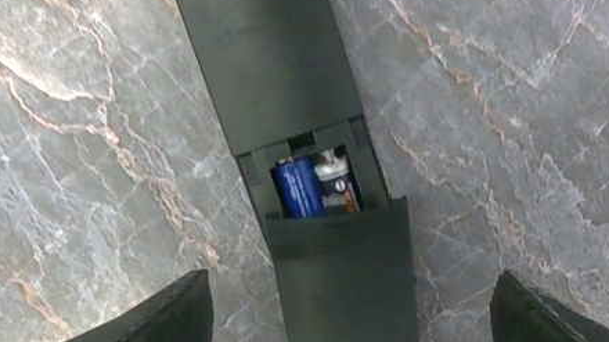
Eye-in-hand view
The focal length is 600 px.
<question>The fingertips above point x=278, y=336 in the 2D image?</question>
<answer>Yes.</answer>
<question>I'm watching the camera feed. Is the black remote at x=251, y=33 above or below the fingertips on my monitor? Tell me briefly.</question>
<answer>The black remote at x=251, y=33 appears above the fingertips in the image.</answer>
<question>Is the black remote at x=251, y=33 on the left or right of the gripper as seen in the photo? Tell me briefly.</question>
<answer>left</answer>
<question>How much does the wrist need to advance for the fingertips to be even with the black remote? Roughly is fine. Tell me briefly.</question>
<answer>Around 5 cm to go.</answer>
